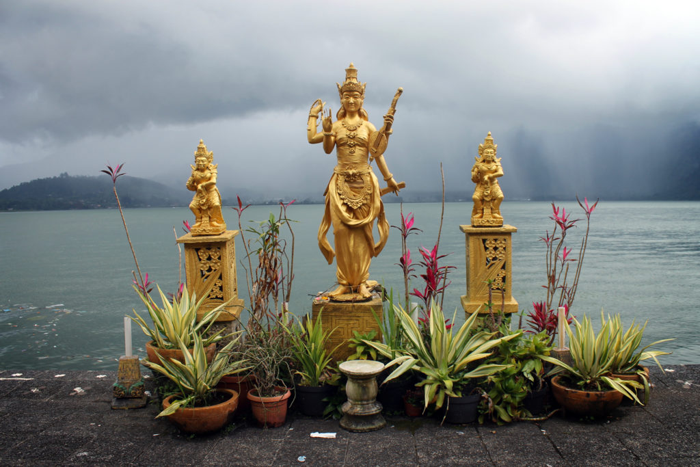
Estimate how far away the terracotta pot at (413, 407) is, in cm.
469.9
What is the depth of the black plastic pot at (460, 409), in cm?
453.5
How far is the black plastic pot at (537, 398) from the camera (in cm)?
470.3
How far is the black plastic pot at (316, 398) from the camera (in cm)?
480.9
